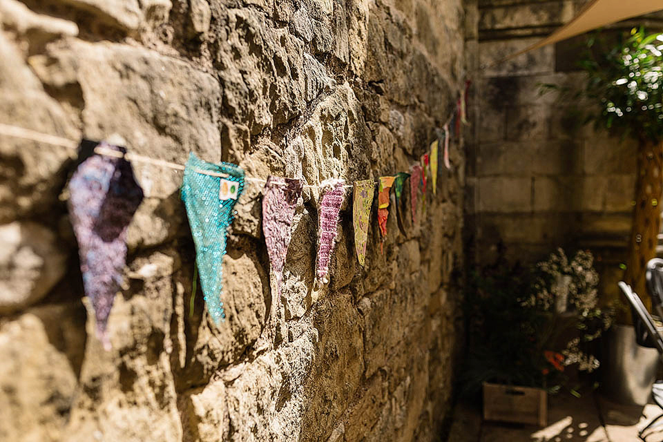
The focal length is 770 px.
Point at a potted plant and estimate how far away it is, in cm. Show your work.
Position in the image: (530, 333)
Endpoints: (488, 418), (579, 251)
Size in pixels = sqrt((579 - 488)^2 + (418 - 251)^2) = 190 px
True size: about 118.0 cm
Depth = focal length * true size / size in pixels = 770 * 118.0 / 190 = 478.2 cm
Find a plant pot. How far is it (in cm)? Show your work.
Position in the image: (628, 367)
Endpoints: (620, 324), (633, 404)
Size in pixels = sqrt((633 - 620)^2 + (404 - 324)^2) = 81 px
True size: about 48.9 cm
Depth = focal length * true size / size in pixels = 770 * 48.9 / 81 = 464.9 cm
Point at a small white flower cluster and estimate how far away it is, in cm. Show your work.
Position in the image: (571, 296)
Endpoints: (554, 251), (593, 369)
Size in pixels = sqrt((593 - 554)^2 + (369 - 251)^2) = 124 px
True size: about 78.1 cm
Depth = focal length * true size / size in pixels = 770 * 78.1 / 124 = 485.0 cm
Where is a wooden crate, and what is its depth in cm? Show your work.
Position in the image: (515, 404)
Endpoints: (483, 399), (547, 409)
Size in pixels = sqrt((547 - 483)^2 + (409 - 399)^2) = 65 px
True size: about 37.7 cm
Depth = focal length * true size / size in pixels = 770 * 37.7 / 65 = 446.6 cm
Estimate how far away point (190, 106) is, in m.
2.201
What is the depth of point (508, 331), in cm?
475.2
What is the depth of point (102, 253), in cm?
203.8
